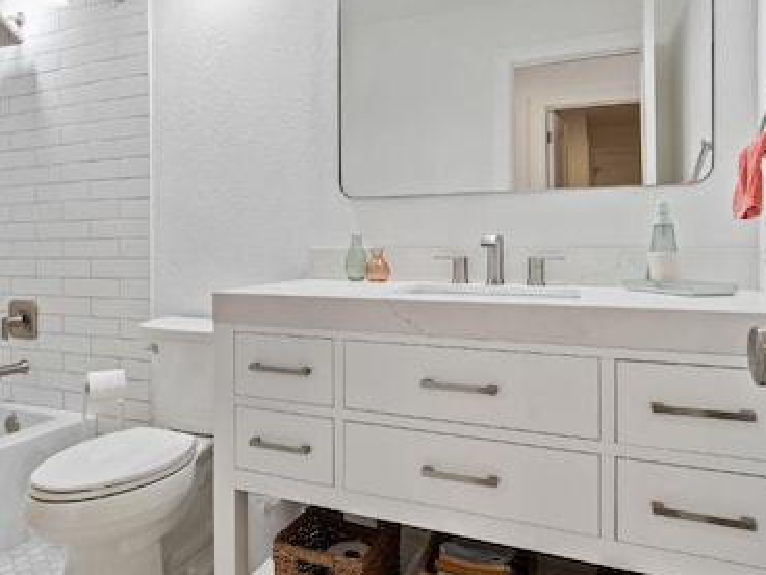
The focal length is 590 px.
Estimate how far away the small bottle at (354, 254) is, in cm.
187.4
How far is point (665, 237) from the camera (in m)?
1.480
